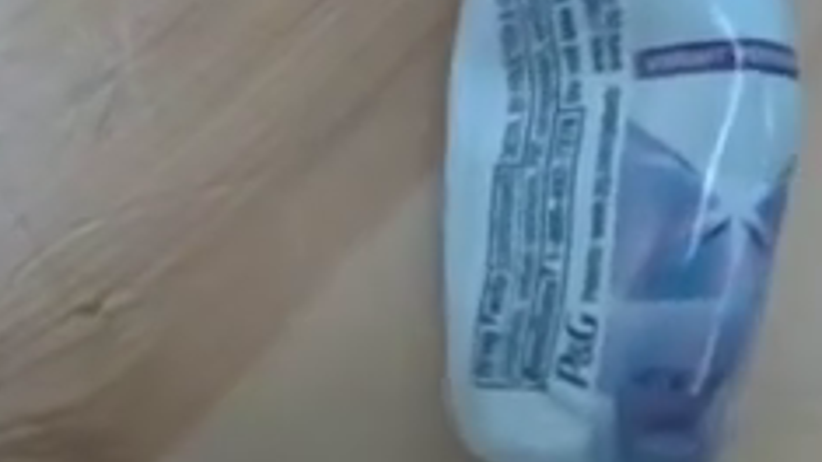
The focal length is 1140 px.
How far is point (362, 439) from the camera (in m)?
0.108
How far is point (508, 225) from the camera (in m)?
0.097
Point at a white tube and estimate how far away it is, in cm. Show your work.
Position in the image: (624, 71)
Edges: (445, 197), (785, 197)
Span in the image = 785 − 445 = 340 px
Actual span ≈ 2.9 cm
Distance = focal length × actual span ÷ span in the image = 1140 × 2.9 ÷ 340 = 9.7 cm
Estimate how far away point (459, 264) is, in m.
0.101
